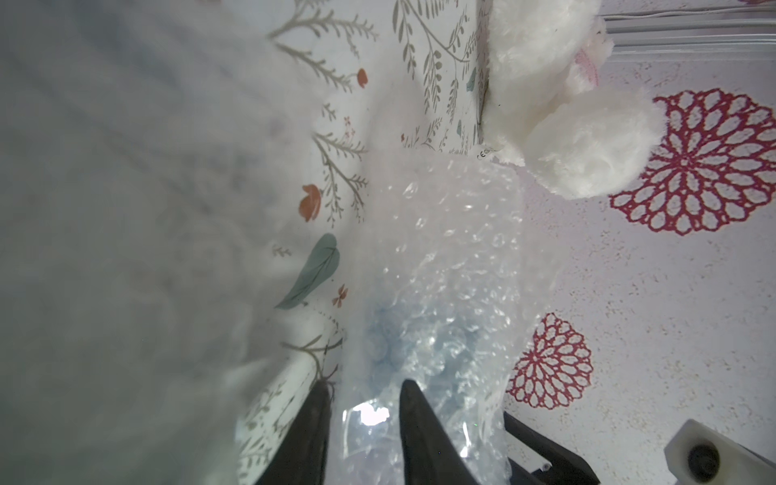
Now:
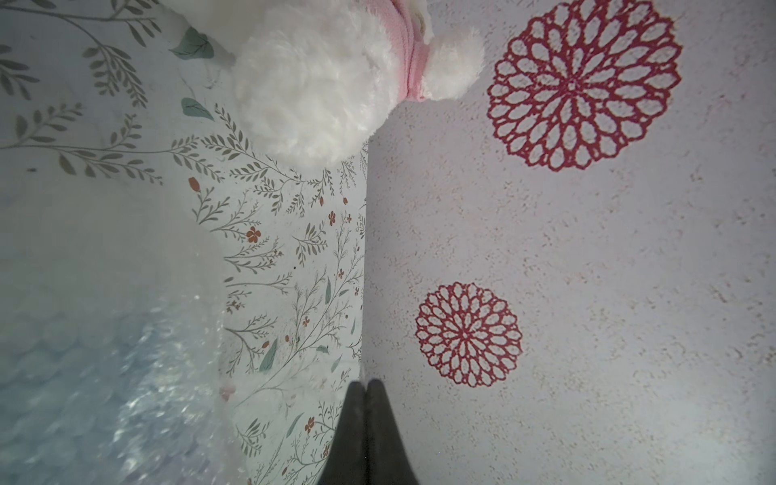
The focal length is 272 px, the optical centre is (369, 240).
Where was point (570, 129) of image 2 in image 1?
[676, 198]
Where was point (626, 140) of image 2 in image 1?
[728, 219]
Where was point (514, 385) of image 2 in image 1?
[576, 413]
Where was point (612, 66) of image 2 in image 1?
[726, 153]
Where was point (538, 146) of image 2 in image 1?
[642, 206]
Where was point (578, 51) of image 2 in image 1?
[696, 134]
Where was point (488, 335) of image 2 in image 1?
[558, 362]
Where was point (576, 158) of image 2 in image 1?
[677, 224]
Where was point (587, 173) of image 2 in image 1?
[685, 240]
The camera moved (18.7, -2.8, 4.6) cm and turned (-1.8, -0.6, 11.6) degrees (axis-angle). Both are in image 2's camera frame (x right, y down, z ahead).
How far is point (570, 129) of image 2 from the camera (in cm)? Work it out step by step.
In image 1: (676, 198)
Lens distortion: small
Corrected for the turn = (676, 198) rotated by (1.8, 0.6, -11.6) degrees = (669, 126)
Parallax in x = 669 - 570 = 99 px
Pixels from centre = 669 - 369 = 300 px
Depth = (focal length * move right - pixels from centre * move ahead) / parallax = (272 * 18.7 - 300 * 4.6) / 99 = (5086.4 - 1380) / 99 = 3706.4 / 99 = 37.4 cm
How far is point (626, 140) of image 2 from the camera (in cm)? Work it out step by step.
In image 1: (728, 219)
Lens distortion: small
Corrected for the turn = (728, 219) rotated by (1.8, 0.6, -11.6) degrees = (726, 136)
Parallax in x = 726 - 626 = 100 px
Pixels from centre = 726 - 369 = 357 px
Depth = (focal length * move right - pixels from centre * move ahead) / parallax = (272 * 18.7 - 357 * 4.6) / 100 = (5086.4 - 1642.2) / 100 = 3444.2 / 100 = 34.4 cm
